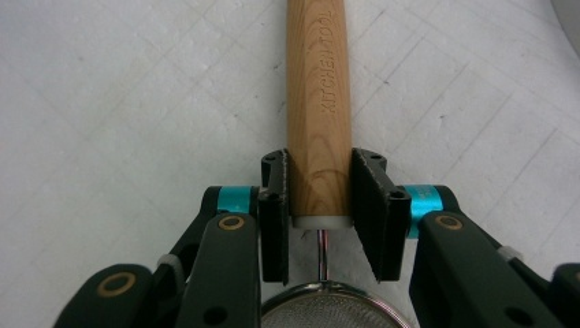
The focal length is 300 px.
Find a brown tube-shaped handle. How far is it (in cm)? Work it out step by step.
Pixel: (316, 56)
Edge pixels: (287, 114), (349, 114)
Size in pixels = 349 - 287 = 62 px
Actual size: about 1.9 cm
Distance = focal length * actual size / size in pixels = 300 * 1.9 / 62 = 9.2 cm
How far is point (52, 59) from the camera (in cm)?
13.1
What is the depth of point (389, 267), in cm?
7.0
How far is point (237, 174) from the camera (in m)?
0.115
